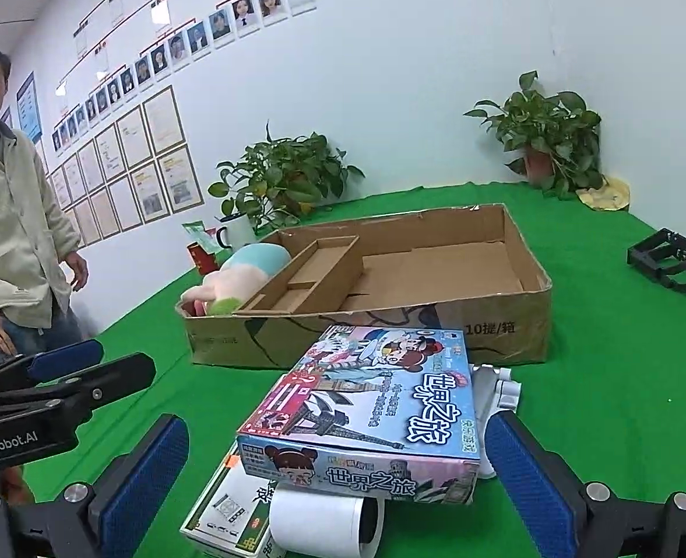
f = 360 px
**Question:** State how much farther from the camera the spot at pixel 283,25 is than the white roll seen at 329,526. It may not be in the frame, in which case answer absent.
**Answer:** Relative to the white roll seen at 329,526, the spot at pixel 283,25 is further back by 1079 mm.

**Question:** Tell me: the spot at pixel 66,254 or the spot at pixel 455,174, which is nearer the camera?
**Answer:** In this photo, of the spot at pixel 66,254 and the spot at pixel 455,174, the one closer to the camera is the spot at pixel 66,254.

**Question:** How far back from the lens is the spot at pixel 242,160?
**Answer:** The distance from the camera to the spot at pixel 242,160 is 1557 mm.

